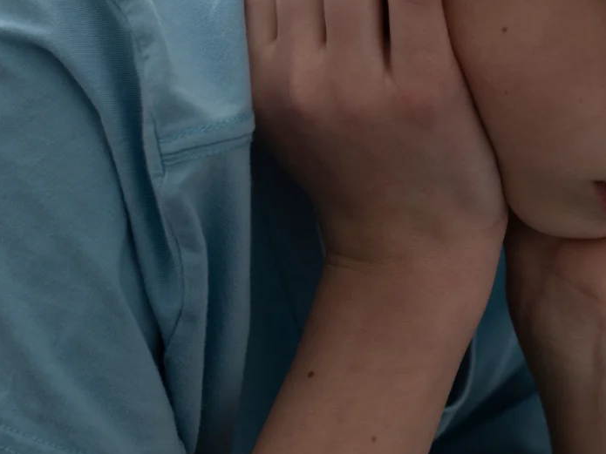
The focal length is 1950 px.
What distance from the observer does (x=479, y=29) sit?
0.65 m

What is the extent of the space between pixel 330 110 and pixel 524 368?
0.26 m

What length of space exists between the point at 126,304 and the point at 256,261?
146mm

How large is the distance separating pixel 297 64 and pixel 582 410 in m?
0.21

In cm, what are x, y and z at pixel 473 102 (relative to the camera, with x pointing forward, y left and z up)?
(67, -6, 4)

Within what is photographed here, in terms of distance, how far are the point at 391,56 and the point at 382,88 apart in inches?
0.6

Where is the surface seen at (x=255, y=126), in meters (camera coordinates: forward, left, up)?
(0.67, 0.02, 0.03)

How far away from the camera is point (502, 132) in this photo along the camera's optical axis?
2.19 feet

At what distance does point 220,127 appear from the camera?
25.0 inches

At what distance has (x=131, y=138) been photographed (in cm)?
63

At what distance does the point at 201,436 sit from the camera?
2.27ft

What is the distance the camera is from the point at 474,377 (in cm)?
84

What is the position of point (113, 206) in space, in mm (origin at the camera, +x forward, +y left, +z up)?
(620, 58, 6)

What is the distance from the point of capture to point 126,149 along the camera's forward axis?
627mm

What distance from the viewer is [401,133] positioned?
657 mm

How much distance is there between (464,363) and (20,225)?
253 millimetres

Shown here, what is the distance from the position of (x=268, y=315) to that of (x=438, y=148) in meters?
0.13

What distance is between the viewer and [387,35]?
2.20 feet
